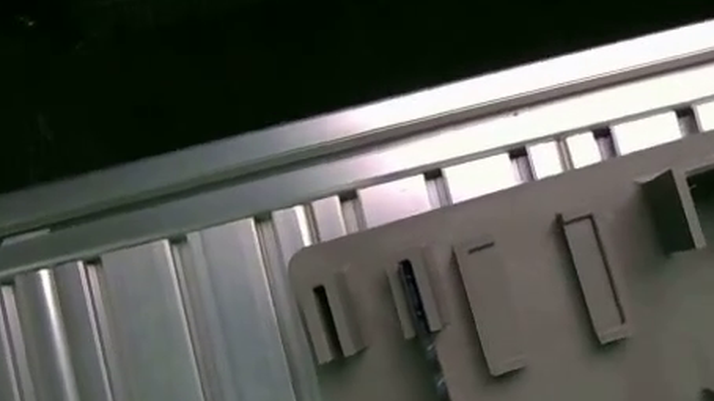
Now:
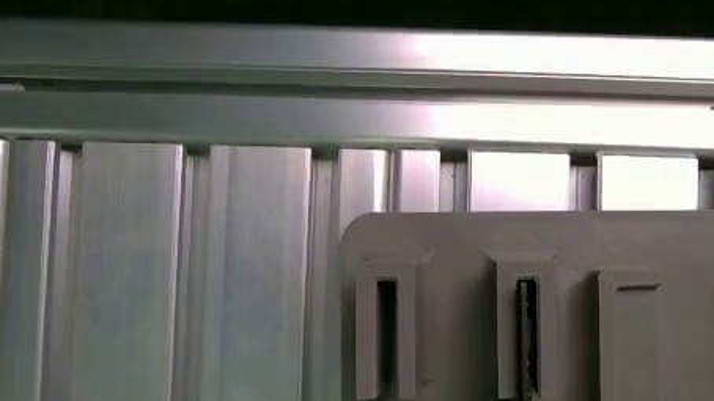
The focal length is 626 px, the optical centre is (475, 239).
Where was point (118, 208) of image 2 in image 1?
[135, 292]
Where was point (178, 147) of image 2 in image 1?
[164, 241]
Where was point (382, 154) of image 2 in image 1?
[301, 208]
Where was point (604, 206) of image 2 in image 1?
[454, 201]
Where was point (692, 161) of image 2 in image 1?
[504, 154]
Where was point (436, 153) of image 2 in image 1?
[335, 197]
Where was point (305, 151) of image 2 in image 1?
[249, 220]
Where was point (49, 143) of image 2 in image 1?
[78, 263]
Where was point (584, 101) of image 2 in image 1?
[422, 136]
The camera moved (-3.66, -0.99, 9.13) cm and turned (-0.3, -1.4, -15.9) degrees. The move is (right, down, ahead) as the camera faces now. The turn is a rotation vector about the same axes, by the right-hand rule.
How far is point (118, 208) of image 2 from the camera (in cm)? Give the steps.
Match in image 1: (135, 292)
Lens distortion: small
Corrected for the turn = (135, 292) rotated by (0.3, 1.4, 15.9) degrees = (153, 196)
Parallax in x = 153 − 118 = 35 px
Pixels from centre = 153 − 475 = -322 px
Depth = (focal length × move right − pixels from centre × move ahead) / parallax = (626 × (-3.66) − (-322) × 9.13) / 35 = (-2291.16 − (-2939.86)) / 35 = 648.7 / 35 = 18.5 cm
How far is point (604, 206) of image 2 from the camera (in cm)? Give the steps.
Match in image 1: (454, 201)
Lens distortion: small
Corrected for the turn = (454, 201) rotated by (0.3, 1.4, 15.9) degrees = (481, 196)
Parallax in x = 481 − 604 = -123 px
Pixels from centre = 481 − 475 = 6 px
Depth = (focal length × move right − pixels from centre × move ahead) / parallax = (626 × (-3.66) − 6 × 9.13) / (-123) = (-2291.16 − 54.78) / (-123) = -2345.94 / (-123) = 19.1 cm
